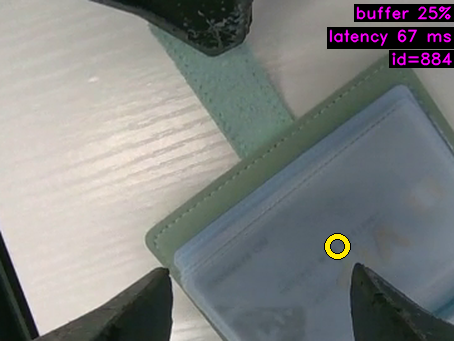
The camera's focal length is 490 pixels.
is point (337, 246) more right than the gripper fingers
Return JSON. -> {"estimate": true}
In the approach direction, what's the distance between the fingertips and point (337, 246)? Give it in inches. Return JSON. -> {"estimate_in": 0.6}
